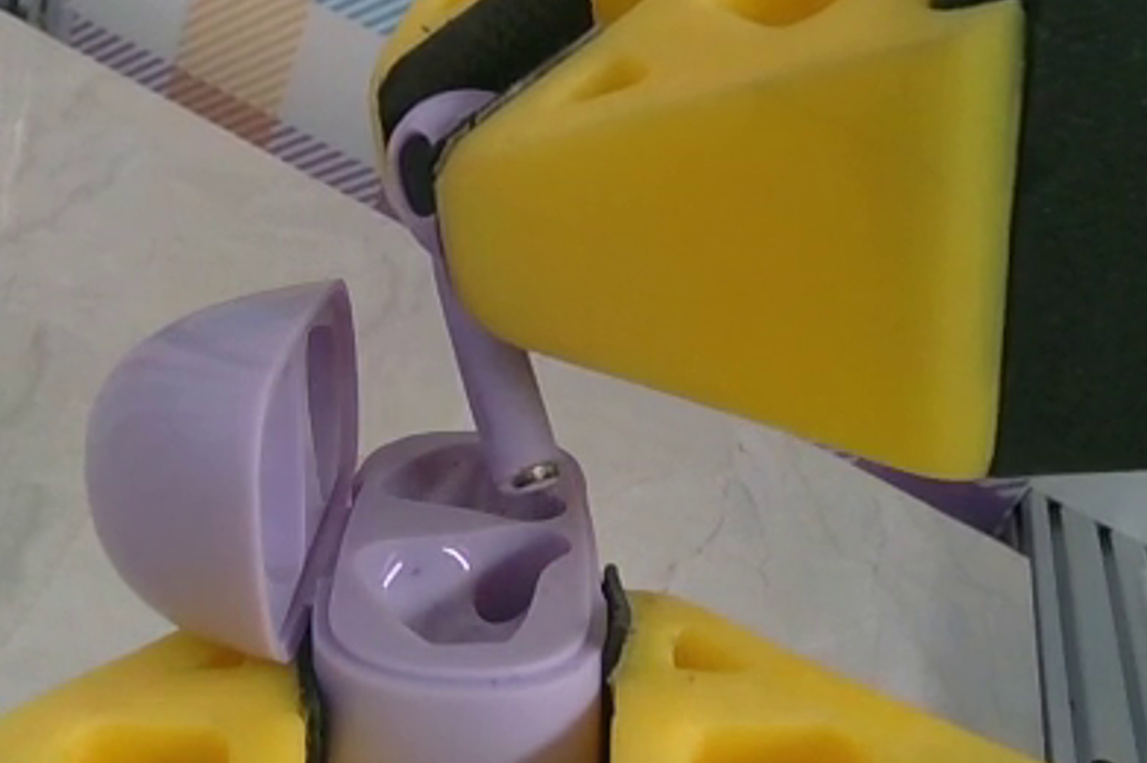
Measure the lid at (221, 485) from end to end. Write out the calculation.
True size: about 2.3 cm
Edge pixels: (221, 306), (221, 641)
Size in pixels = 641 - 306 = 335 px
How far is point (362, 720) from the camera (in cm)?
7.0
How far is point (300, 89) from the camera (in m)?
0.786
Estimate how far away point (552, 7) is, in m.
0.097
